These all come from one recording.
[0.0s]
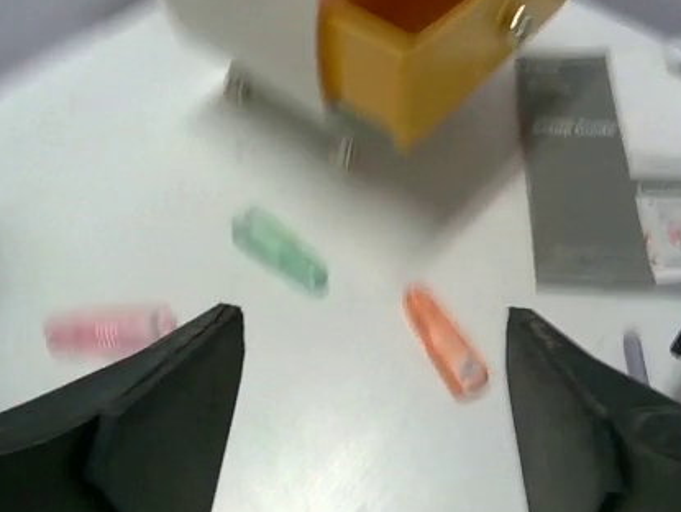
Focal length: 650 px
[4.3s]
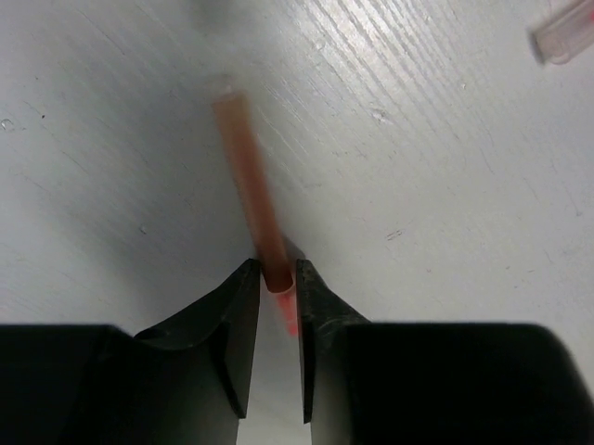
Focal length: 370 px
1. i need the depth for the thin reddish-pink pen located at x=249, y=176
0.130 m
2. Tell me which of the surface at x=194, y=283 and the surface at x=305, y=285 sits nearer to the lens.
The surface at x=305, y=285
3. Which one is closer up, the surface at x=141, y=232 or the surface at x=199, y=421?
The surface at x=199, y=421
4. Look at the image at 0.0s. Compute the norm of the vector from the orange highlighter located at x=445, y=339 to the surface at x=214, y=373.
0.321 m
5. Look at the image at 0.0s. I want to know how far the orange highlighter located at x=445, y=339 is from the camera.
0.434 m
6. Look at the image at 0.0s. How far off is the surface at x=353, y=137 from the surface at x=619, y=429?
0.478 m
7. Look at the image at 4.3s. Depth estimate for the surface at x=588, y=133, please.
0.134 m
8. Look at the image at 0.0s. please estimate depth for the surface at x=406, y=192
0.522 m
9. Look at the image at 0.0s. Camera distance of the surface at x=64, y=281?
0.487 m
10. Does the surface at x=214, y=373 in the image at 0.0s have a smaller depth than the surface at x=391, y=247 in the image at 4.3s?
Yes
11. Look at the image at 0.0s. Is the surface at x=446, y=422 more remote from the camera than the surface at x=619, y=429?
Yes
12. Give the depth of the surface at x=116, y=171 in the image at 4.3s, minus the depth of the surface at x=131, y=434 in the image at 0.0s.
0.036 m
